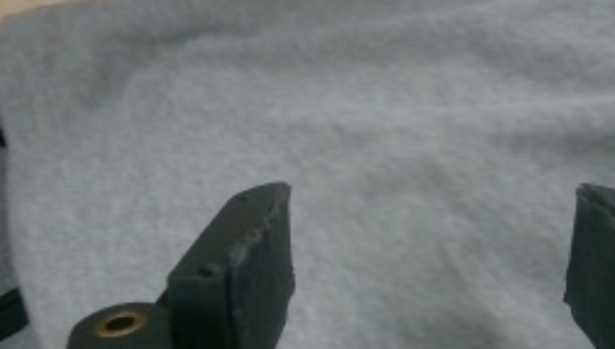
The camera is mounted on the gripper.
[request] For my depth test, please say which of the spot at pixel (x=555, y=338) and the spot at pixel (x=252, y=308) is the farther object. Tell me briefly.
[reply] My answer is the spot at pixel (x=555, y=338).
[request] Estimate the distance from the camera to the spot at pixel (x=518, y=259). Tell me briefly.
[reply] 6.0 in from the camera.
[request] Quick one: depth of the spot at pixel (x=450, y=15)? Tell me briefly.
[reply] Approximately 8.2 in.
